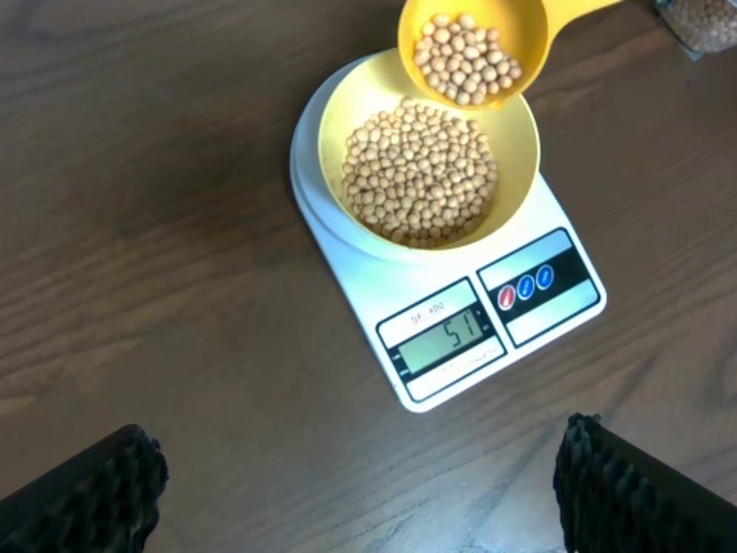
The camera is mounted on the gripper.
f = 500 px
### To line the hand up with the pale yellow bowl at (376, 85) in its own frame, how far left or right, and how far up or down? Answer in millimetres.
9 millimetres right / 45 millimetres up

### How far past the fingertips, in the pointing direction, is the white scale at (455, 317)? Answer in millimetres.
199 millimetres

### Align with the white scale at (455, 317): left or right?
Right

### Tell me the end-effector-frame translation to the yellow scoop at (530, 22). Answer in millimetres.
70 millimetres right / 77 millimetres up / 160 millimetres forward

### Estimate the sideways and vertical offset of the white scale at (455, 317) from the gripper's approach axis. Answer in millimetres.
59 millimetres right / 88 millimetres down

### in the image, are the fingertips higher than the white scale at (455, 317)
No

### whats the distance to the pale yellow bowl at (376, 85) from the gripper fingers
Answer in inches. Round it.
10 inches

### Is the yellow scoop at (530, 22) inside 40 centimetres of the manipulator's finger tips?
Yes

